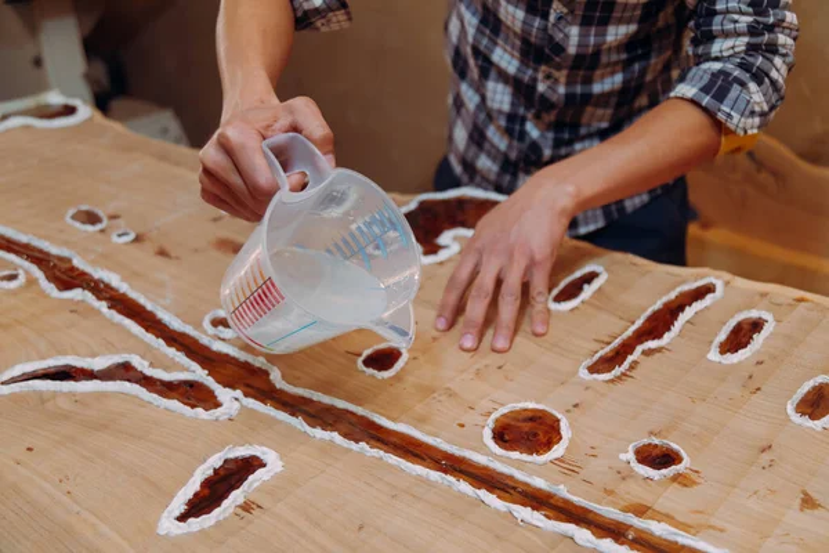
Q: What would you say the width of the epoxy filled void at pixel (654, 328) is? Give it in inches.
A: About 1.3 inches
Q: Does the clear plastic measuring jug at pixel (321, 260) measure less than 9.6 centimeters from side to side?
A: No
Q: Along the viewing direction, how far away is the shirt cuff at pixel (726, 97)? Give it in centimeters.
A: About 119.9 centimeters
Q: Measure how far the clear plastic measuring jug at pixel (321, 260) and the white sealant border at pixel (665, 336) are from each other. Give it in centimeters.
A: About 32.0 centimeters
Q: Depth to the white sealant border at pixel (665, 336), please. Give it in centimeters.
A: About 113.7 centimeters
